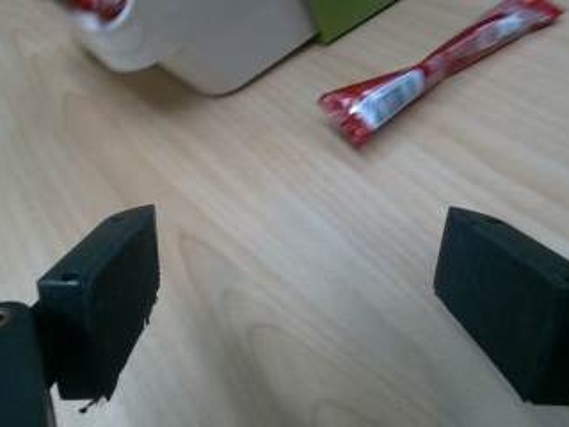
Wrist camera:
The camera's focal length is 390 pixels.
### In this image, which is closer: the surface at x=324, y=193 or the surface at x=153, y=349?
the surface at x=153, y=349

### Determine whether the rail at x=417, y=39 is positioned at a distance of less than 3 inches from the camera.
I don't see a rail.

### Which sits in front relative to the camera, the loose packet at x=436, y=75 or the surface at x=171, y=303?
the surface at x=171, y=303

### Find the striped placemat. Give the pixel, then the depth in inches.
There isn't a striped placemat in this view.

